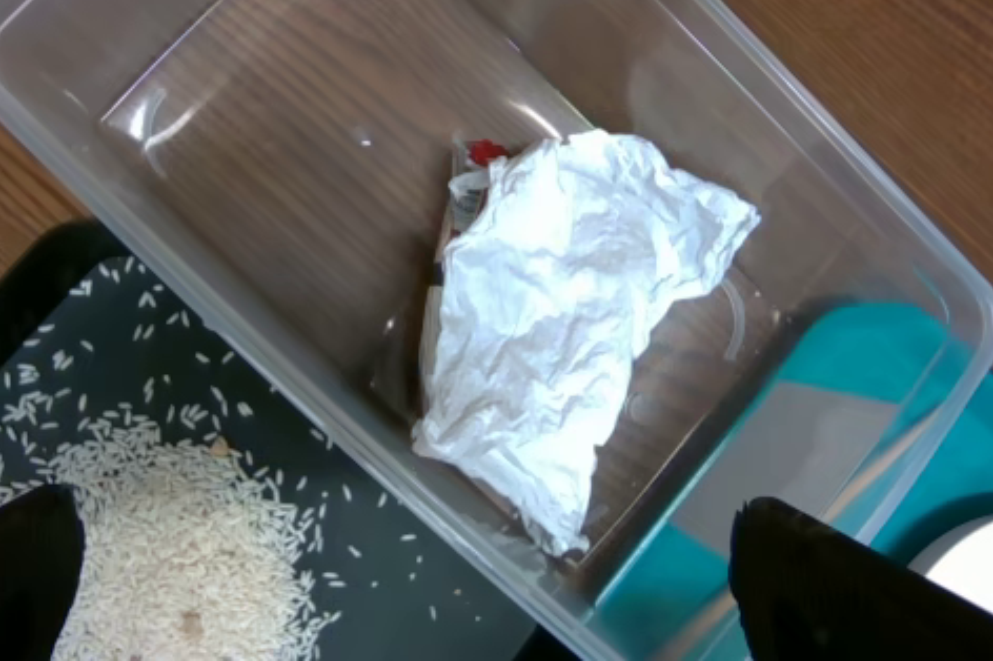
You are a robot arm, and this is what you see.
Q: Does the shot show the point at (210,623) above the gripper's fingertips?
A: No.
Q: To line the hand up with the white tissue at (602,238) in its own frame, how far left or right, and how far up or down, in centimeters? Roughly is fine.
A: Shift 8 centimeters to the right and 3 centimeters down.
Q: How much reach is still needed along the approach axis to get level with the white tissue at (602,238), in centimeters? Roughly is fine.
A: Roughly 18 centimeters.
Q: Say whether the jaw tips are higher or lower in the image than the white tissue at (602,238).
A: The jaw tips are lower in the image.
